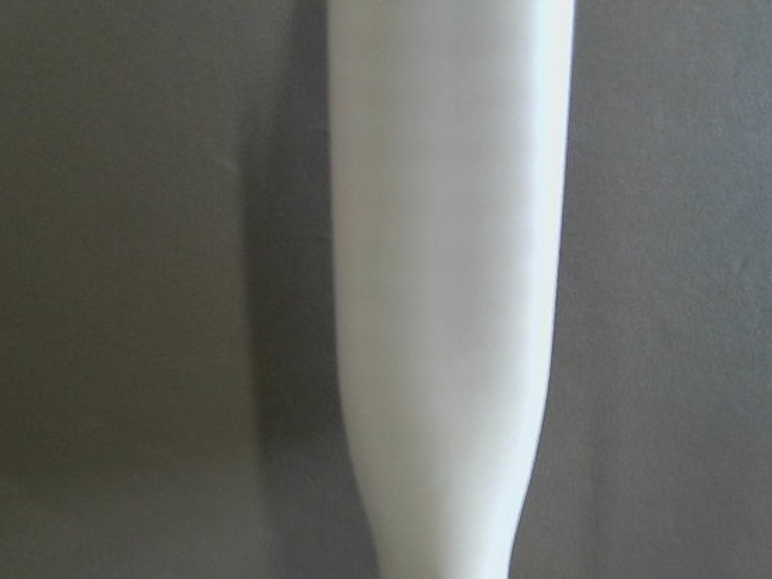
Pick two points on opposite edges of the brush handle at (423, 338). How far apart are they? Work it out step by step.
True size ≈ 3.9 cm
Edges: (338, 338), (550, 338)
Size in pixels = 550 - 338 = 212 px
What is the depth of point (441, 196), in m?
0.109
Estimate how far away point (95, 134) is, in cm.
17.5
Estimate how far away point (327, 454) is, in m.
0.186
